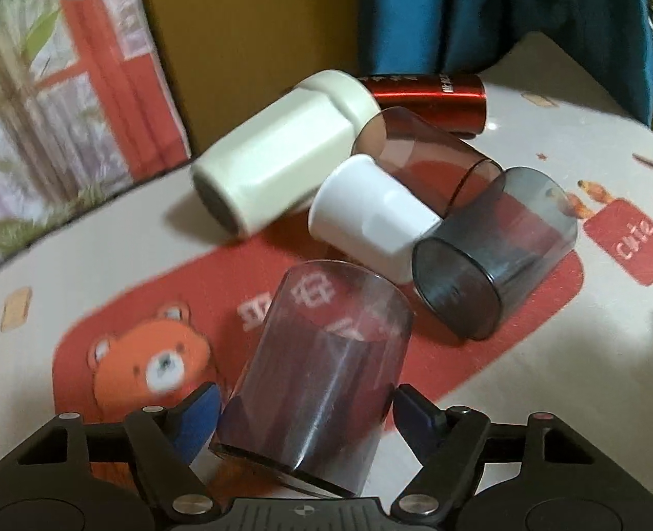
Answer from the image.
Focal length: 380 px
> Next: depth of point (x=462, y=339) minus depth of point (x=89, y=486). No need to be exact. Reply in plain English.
Point (x=462, y=339) is 15 centimeters farther back.
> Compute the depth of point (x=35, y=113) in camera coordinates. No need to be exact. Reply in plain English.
The depth is 38 centimeters.
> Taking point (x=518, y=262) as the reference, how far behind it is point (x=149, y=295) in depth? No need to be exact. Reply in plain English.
Around 7 centimeters, I think.
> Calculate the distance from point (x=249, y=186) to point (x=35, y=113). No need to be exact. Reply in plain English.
40 centimeters
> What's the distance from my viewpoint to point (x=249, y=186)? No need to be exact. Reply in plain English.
Looks like 24 centimeters.
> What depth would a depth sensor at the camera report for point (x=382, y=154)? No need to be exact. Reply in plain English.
Looks like 26 centimeters.
